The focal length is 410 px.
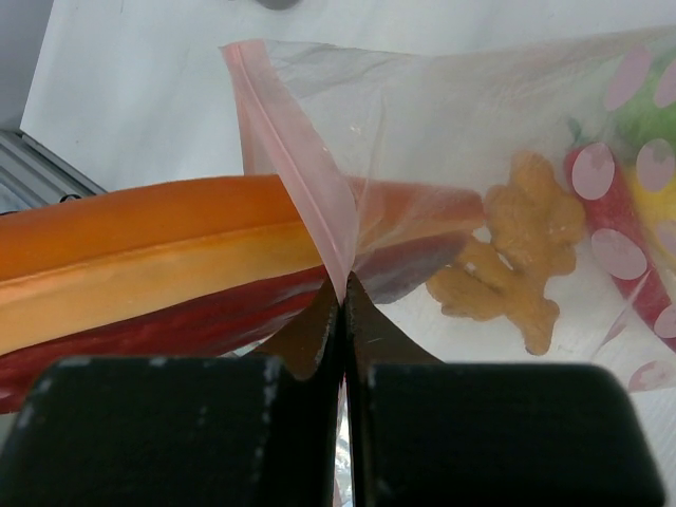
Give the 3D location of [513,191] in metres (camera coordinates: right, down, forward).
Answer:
(0.137, -0.049, 0.297)

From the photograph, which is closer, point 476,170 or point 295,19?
point 476,170

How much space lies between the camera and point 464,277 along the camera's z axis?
0.30 m

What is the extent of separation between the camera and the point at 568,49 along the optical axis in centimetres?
30.8

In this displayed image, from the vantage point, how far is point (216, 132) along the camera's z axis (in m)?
0.45

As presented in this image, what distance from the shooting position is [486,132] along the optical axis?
325 mm

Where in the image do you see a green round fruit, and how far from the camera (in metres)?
(643,116), 0.265 metres

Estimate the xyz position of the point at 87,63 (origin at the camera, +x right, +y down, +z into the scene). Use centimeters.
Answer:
(-33.4, -26.0, 52.2)

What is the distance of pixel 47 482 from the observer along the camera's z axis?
2.6cm

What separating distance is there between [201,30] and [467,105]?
32.6 cm

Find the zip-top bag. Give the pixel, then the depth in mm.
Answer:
(444,105), 337 mm

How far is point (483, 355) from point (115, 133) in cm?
50.2

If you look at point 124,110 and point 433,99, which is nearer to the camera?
point 433,99

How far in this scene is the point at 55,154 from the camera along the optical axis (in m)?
0.56

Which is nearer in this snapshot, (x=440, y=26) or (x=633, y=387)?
(x=633, y=387)

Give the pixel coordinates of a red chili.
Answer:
[607,213]

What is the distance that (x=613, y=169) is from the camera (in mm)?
274

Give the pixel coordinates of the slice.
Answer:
(136,263)

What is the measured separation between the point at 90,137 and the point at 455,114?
470 mm

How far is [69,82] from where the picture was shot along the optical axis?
1.762 feet

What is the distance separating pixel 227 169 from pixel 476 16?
0.975 ft
